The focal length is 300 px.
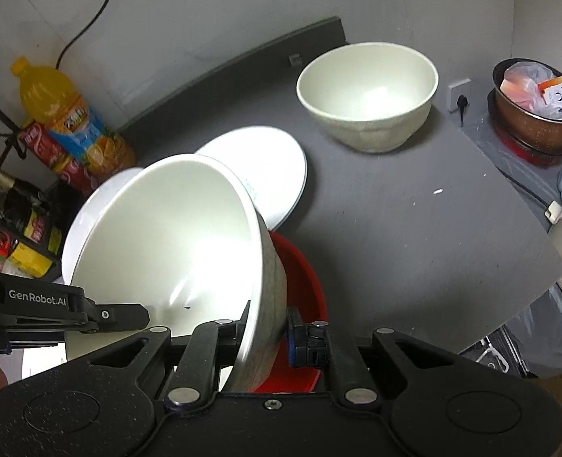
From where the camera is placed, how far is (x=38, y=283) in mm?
109

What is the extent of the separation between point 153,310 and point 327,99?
11.32 inches

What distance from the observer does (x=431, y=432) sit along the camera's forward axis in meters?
0.040

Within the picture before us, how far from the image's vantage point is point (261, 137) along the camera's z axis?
345 mm

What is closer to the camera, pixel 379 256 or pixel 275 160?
pixel 379 256

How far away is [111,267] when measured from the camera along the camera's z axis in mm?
166

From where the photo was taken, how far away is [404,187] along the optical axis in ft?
0.918

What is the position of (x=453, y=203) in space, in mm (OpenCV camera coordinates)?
(165, -25, 253)

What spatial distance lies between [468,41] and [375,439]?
814mm

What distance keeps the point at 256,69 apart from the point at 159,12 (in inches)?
7.63

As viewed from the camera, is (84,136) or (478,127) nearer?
(84,136)

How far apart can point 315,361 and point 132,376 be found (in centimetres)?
5.7

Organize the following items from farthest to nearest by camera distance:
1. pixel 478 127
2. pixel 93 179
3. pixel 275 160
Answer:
pixel 478 127 → pixel 93 179 → pixel 275 160

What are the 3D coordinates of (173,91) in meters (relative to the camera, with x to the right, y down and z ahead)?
(-0.186, -0.239, 0.461)

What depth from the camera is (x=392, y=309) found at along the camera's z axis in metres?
0.228

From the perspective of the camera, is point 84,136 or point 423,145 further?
point 84,136

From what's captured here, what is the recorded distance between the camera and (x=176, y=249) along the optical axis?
17.9 cm

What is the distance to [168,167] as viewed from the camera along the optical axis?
0.145m

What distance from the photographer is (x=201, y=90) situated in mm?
464

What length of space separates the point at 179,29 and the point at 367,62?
293 mm

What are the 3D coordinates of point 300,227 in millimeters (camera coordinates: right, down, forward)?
(19, -1, 298)

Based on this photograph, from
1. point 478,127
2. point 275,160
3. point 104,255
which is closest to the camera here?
point 104,255

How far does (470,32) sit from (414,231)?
632 mm
